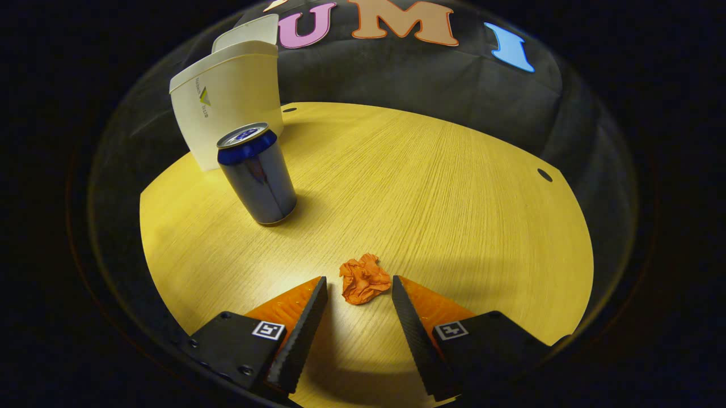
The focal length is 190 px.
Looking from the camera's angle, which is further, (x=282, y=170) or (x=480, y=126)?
(x=480, y=126)

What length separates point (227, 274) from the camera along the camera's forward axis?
156 mm

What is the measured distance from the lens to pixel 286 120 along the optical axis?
0.453 m

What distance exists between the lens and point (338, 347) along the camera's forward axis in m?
0.116

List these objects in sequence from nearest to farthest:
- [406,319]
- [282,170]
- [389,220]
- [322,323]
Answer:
[406,319], [322,323], [282,170], [389,220]

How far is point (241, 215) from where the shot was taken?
0.211 meters

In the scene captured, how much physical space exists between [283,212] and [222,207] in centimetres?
12.1

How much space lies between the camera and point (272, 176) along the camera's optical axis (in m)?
0.158

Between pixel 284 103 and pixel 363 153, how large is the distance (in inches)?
26.82

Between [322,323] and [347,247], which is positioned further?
[347,247]

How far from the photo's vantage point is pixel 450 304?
0.317 ft

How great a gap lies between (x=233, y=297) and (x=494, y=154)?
0.563 metres

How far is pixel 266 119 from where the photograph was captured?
0.280 meters

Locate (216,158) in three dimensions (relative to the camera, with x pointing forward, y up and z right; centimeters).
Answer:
(27.8, 14.7, -28.7)

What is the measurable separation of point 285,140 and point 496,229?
0.428 m

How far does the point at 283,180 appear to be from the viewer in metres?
0.174

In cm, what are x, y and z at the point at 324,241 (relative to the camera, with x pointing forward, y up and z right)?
(18.5, -2.2, -3.3)

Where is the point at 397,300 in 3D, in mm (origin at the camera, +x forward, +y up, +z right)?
(130, -68, 31)

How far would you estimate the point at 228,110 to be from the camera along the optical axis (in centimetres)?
19.9

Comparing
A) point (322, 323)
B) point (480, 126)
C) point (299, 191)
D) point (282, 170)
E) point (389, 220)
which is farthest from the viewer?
point (480, 126)

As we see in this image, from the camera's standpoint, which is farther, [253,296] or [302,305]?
[253,296]

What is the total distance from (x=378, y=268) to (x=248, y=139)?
6.56 inches

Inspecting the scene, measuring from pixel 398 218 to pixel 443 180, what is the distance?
0.380 ft
